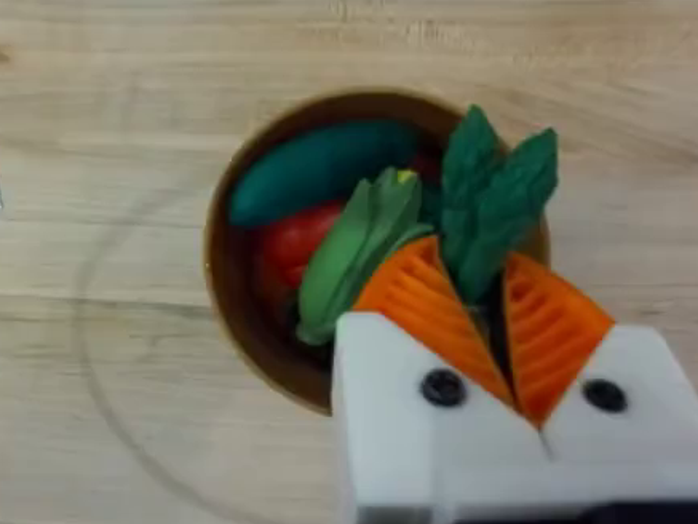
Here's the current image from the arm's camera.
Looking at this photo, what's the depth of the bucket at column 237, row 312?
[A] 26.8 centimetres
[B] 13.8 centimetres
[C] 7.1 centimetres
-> [A] 26.8 centimetres
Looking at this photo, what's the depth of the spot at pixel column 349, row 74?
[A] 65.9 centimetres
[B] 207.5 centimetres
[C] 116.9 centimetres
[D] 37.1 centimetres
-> [D] 37.1 centimetres
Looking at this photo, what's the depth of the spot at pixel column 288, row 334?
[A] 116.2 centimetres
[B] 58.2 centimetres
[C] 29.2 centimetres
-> [C] 29.2 centimetres
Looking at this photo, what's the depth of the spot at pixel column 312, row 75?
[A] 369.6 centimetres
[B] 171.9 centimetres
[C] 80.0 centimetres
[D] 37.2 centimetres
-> [D] 37.2 centimetres
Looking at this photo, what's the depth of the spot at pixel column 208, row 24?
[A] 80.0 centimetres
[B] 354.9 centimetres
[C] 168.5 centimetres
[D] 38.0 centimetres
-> [D] 38.0 centimetres
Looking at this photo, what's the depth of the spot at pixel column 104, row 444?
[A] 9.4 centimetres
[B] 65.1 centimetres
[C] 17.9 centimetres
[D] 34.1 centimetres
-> [D] 34.1 centimetres
